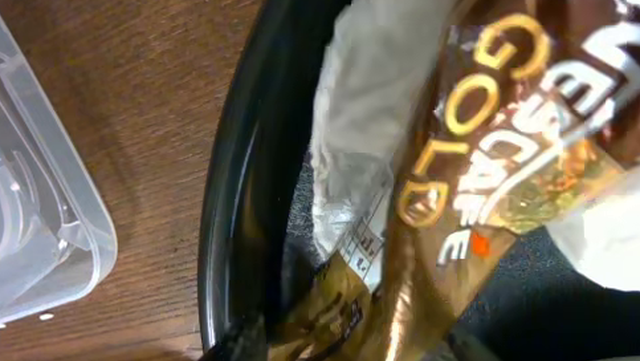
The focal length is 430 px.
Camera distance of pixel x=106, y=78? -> about 0.129m
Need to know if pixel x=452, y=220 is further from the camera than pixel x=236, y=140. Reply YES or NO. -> NO
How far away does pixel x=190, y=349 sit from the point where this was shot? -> about 0.162m
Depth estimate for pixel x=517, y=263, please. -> about 0.108m
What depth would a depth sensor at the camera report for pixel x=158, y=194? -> about 0.139m
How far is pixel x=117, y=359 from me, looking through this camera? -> about 0.177m
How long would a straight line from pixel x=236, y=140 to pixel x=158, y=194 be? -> about 0.059m
